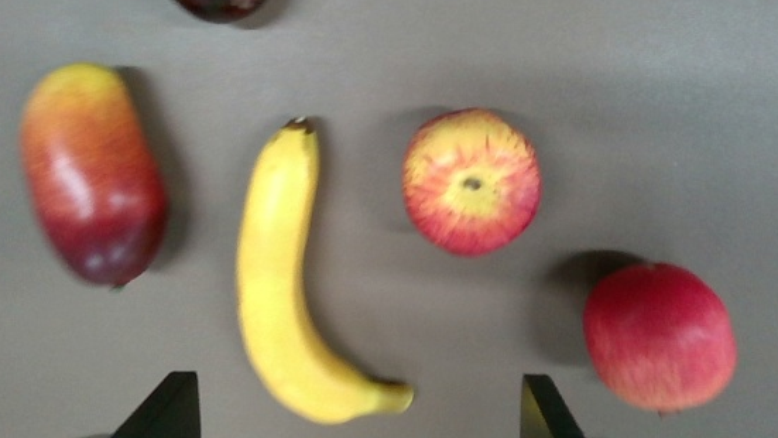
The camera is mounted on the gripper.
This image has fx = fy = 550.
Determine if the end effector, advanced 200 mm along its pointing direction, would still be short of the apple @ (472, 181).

No.

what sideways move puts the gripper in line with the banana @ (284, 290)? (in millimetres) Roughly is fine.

51 to the left

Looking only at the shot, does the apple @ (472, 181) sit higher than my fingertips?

Yes.

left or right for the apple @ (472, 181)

right

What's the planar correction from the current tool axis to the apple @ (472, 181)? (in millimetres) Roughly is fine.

47 to the right / 61 up

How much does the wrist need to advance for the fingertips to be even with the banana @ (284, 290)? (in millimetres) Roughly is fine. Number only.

142

